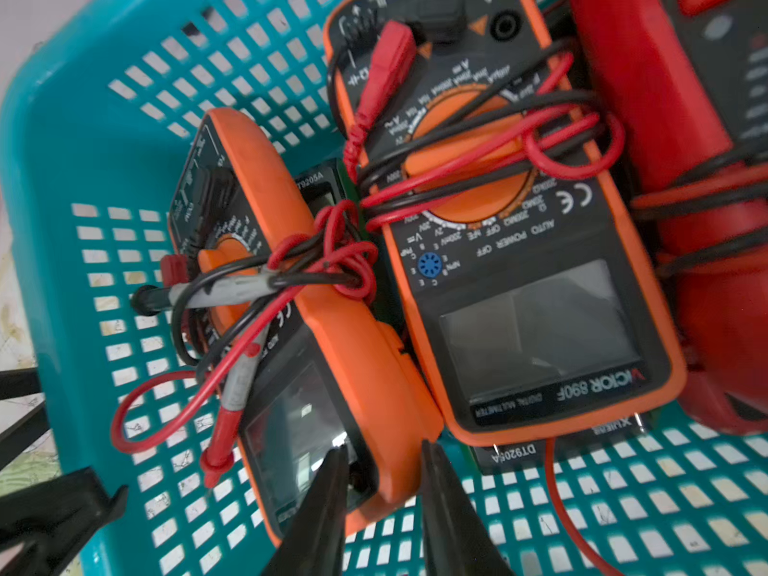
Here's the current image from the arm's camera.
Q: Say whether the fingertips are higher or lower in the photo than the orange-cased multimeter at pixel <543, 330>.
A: Lower
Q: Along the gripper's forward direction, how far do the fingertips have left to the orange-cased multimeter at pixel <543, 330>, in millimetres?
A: 28 mm
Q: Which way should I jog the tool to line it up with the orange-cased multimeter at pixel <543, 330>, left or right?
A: Right
